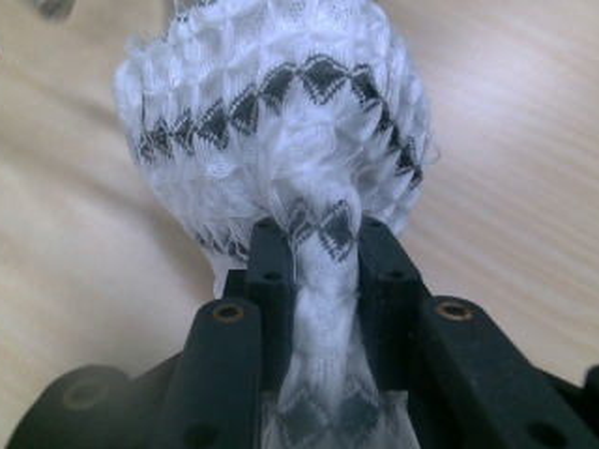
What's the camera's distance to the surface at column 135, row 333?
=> Roughly 143 mm from the viewpoint.
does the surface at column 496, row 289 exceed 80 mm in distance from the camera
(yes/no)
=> Yes.
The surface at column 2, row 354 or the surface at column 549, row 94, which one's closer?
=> Going with the surface at column 2, row 354.
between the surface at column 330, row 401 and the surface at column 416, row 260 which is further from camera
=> That would be the surface at column 416, row 260.
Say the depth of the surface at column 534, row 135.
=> Around 222 mm.
